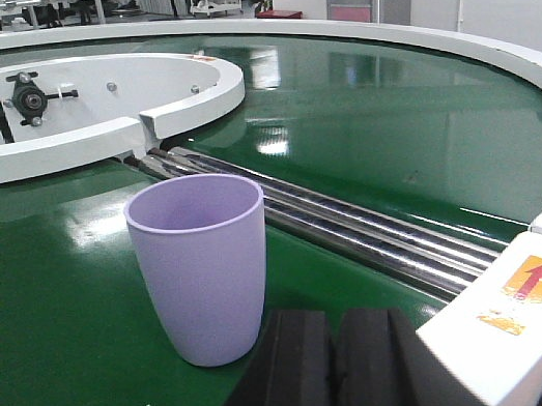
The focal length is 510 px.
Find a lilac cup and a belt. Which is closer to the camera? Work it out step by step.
Lilac cup: pixel (198, 269), depth ~ 27.0 cm
Belt: pixel (62, 372), depth ~ 31.6 cm
Compare the depths: 27.0 < 31.6
Closer: lilac cup
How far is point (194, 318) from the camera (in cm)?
28.8
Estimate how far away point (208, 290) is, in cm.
27.8
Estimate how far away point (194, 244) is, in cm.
26.2
